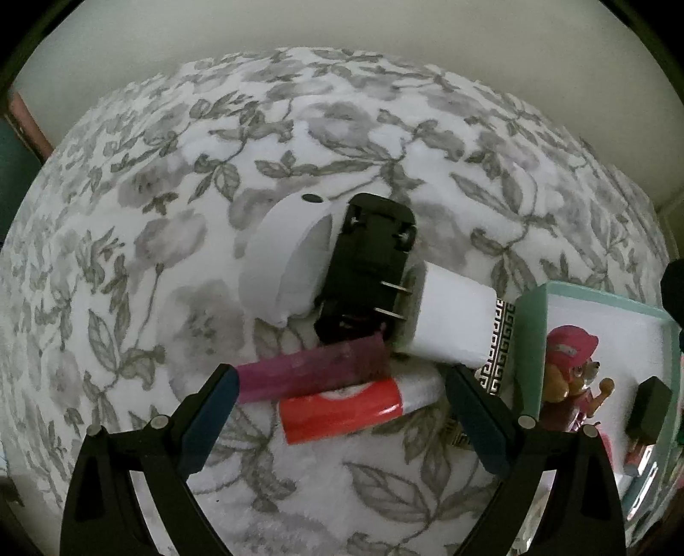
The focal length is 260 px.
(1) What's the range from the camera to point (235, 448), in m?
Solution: 0.11 m
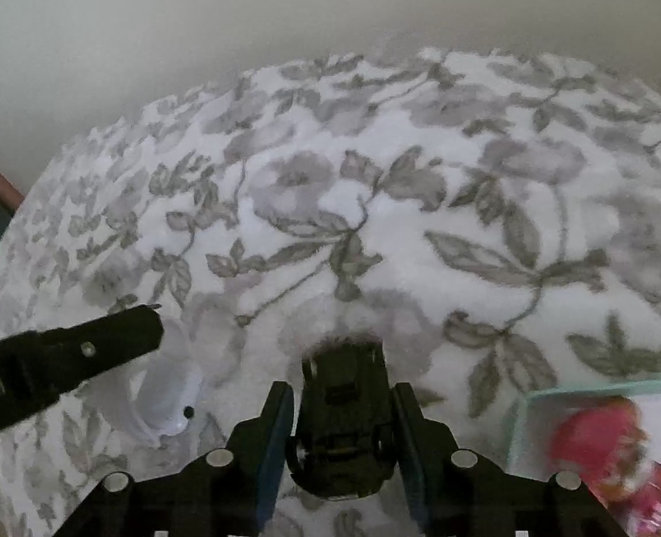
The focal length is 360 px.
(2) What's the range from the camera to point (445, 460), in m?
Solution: 0.07 m
